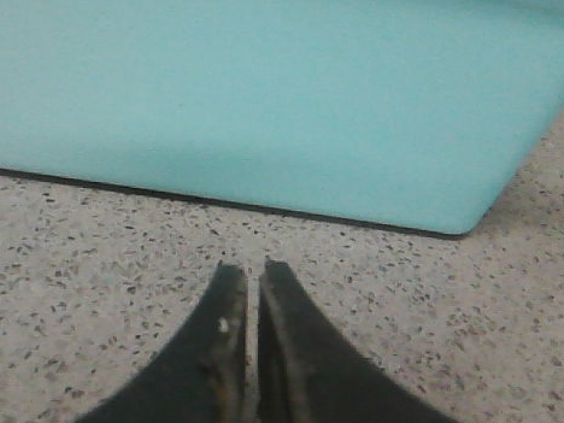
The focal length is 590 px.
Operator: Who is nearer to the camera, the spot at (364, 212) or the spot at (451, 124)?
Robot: The spot at (451, 124)
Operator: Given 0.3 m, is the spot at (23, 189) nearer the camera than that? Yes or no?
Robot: Yes
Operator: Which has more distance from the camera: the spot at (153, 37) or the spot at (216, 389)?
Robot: The spot at (153, 37)
